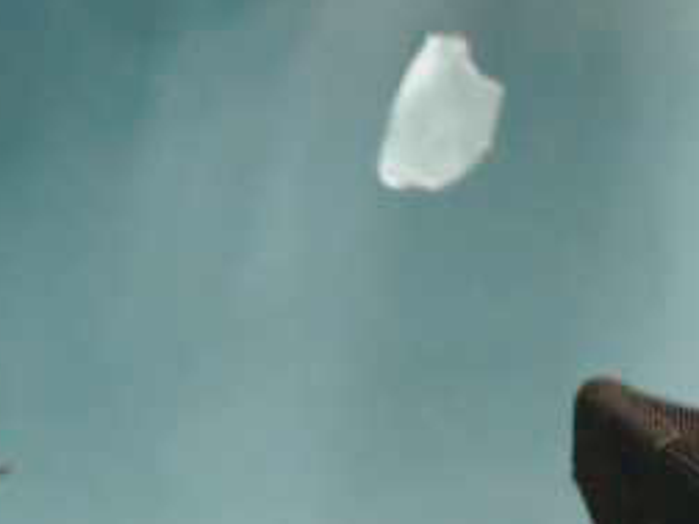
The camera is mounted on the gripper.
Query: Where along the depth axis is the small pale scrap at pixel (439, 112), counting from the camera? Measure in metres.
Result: about 0.200 m
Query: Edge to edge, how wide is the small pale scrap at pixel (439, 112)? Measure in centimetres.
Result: about 1.2 cm
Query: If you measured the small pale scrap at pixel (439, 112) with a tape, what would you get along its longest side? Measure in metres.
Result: about 0.018 m
